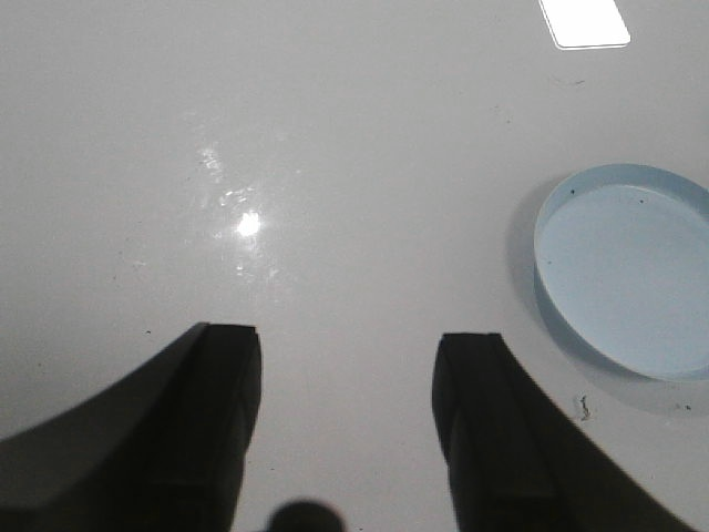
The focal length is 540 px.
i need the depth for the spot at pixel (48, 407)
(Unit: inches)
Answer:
The spot at pixel (48, 407) lies at roughly 14.3 in from the camera.
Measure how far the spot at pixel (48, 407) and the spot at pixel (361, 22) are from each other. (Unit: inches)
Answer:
The estimated distance from the spot at pixel (361, 22) to the spot at pixel (48, 407) is 17.2 in.
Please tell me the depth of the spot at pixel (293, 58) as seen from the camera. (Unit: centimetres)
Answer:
The camera is separated from the spot at pixel (293, 58) by 52.5 cm.
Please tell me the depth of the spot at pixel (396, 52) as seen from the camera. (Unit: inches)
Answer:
Along the camera's viewing axis, the spot at pixel (396, 52) is 21.1 in out.
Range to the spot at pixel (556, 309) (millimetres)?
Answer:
The spot at pixel (556, 309) appears at a camera distance of 402 mm.
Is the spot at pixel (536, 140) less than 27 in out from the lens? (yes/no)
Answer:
yes
